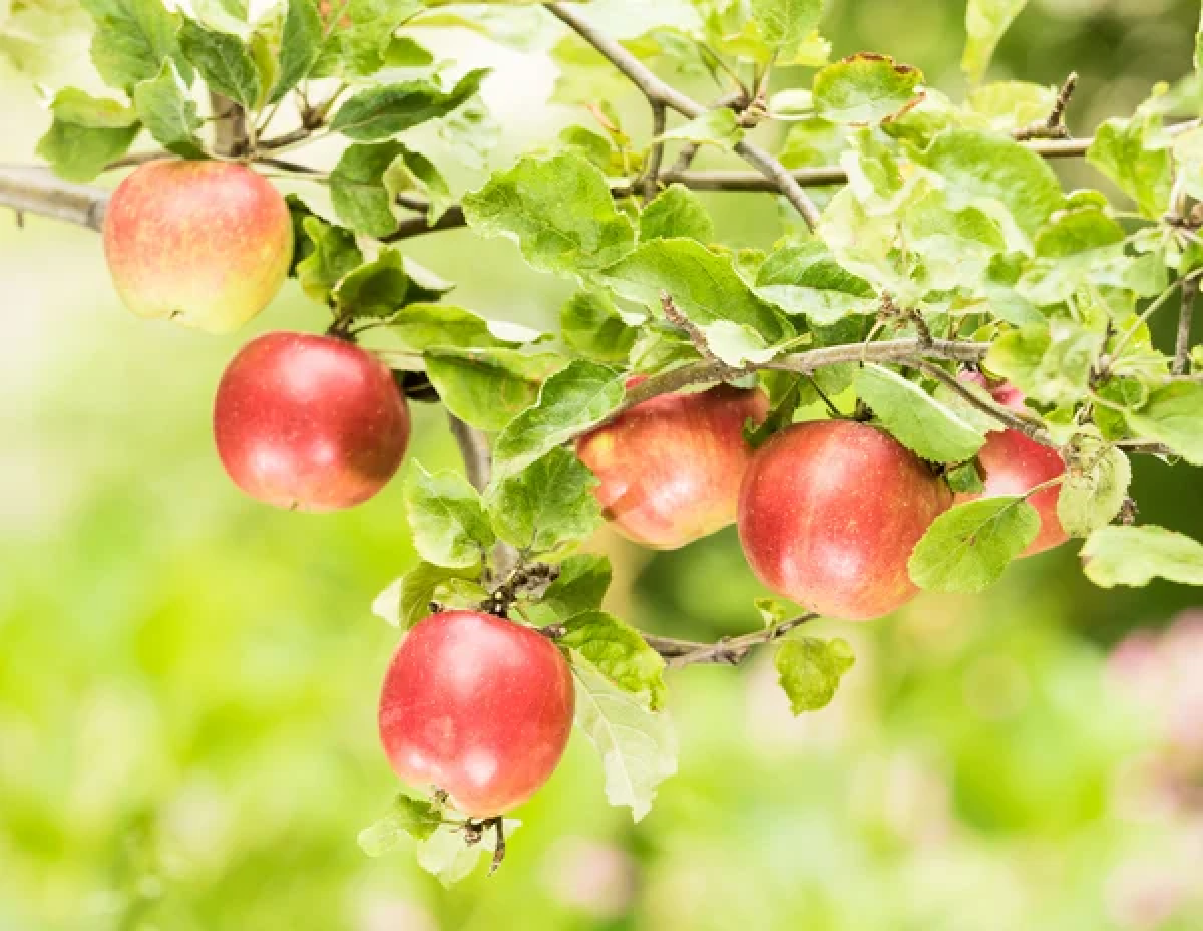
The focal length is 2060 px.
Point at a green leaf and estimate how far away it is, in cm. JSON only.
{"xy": [702, 295], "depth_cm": 69.1}
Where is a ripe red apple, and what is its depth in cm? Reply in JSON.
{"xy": [837, 516], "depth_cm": 72.7}
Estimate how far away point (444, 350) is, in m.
0.79
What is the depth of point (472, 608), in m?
0.76
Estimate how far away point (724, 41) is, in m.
0.82
